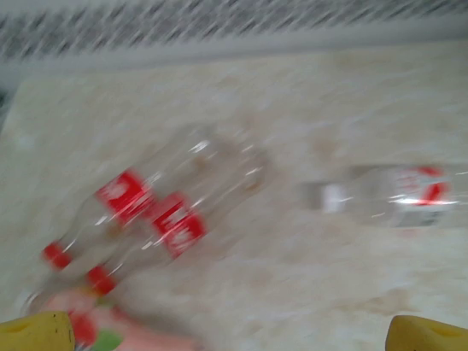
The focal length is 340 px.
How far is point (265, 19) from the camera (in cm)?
52.5
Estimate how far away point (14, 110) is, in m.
0.541
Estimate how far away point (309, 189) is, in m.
0.427
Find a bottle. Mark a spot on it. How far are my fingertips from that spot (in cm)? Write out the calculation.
Where the fingertips would meet: pixel (229, 330), depth ≈ 9.4 cm
Bottle: pixel (384, 195), depth ≈ 35.7 cm
Forward = object depth - fingertip depth = 35.7 - 9.4 = 26.3 cm
Right of the fingertips ≈ 16.8 cm
Down from the fingertips ≈ -4.7 cm
Distance = sqrt(forward^2 + right^2 + down^2) = sqrt(26.3^2 + 16.8^2 + (-4.7)^2) = 31.6 cm
